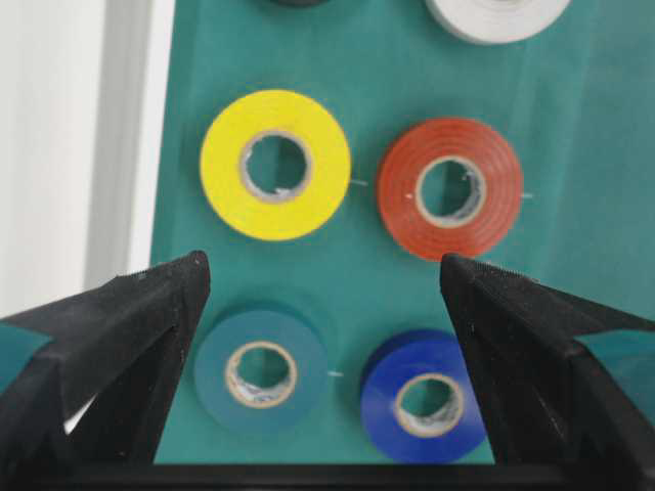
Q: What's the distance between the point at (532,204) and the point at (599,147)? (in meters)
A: 0.047m.
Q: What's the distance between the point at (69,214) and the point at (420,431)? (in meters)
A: 0.230m.
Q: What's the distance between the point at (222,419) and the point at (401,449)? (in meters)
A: 0.102m.
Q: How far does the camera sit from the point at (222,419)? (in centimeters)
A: 35.4cm.
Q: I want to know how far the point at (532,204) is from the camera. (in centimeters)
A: 35.9cm.
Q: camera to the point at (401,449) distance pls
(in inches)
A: 14.5in.
